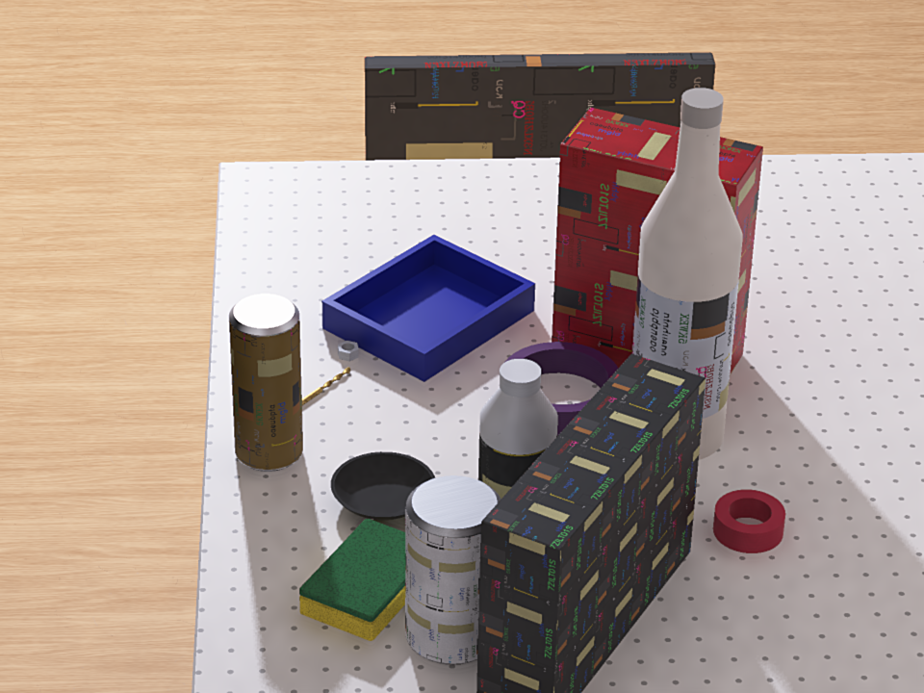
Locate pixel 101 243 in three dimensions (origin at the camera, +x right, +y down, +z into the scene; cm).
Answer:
(-54.0, -15.4, 371.4)

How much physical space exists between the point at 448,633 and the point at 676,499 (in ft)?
0.636

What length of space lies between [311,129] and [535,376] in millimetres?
2275

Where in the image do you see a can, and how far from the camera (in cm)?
[267,382], 185.2 cm

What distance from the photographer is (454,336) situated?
2.013 meters

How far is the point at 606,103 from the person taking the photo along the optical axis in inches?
149.83

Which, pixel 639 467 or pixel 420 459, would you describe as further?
pixel 420 459

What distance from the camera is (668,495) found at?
174.6cm

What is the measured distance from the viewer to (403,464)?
1.895m

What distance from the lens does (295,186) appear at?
2.252 metres

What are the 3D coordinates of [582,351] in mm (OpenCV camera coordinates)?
(98, 4, 2001)

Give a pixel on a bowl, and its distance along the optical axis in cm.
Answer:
(378, 483), 188.8 cm

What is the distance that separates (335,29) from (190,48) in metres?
0.257

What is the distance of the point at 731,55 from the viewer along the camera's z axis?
4237 mm

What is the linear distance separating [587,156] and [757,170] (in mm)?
134

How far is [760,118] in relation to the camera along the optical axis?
4.058m

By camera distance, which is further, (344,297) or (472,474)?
(344,297)

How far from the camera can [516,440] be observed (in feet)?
5.867

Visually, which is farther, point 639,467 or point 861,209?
point 861,209
